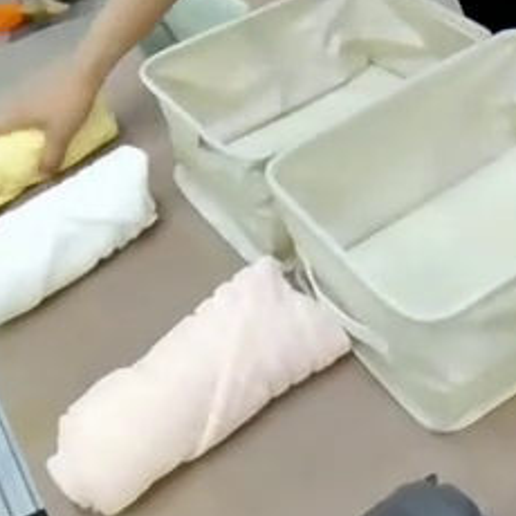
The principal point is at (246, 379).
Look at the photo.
Input: In the camera's frame, with x right, y down, z forward, what is the (x, y, z) position of the pink roll in inches?
Output: 0.3, -1.2, 23.9
